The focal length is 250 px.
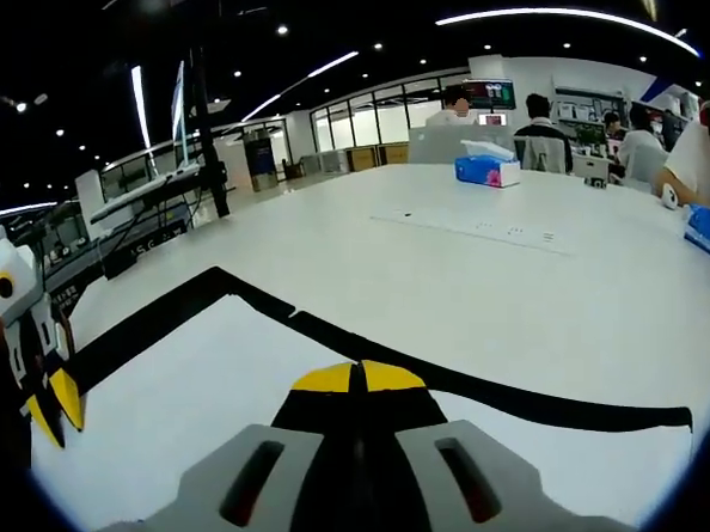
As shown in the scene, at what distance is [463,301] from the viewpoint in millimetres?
167

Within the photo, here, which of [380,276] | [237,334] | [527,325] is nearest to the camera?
[527,325]

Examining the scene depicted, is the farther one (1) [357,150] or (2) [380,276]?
(1) [357,150]

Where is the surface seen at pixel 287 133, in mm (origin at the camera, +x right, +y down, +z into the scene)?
(-1596, -3097, 5174)

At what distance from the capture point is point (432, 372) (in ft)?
0.395

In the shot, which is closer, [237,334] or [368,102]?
[237,334]

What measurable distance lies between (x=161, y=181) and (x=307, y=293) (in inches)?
16.15

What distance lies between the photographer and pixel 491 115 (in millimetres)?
2185

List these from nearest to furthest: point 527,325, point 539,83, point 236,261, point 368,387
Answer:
point 368,387
point 527,325
point 236,261
point 539,83

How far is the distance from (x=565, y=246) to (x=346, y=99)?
6.188 meters

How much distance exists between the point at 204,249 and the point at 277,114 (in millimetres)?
5989

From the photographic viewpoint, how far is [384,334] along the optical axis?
0.505 ft

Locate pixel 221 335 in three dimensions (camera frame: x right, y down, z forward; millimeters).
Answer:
(-104, 55, 172)

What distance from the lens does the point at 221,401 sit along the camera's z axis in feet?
0.378

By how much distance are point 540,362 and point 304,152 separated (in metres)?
6.093

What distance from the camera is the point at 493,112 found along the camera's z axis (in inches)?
85.37

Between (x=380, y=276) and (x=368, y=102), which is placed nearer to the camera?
(x=380, y=276)

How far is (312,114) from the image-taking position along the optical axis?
514.3 cm

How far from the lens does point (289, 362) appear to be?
0.141 metres

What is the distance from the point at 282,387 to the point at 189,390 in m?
0.067

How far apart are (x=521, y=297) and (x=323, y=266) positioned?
0.604ft

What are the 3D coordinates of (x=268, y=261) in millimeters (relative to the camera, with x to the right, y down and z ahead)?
(-104, -5, 289)

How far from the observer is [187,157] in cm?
38.3
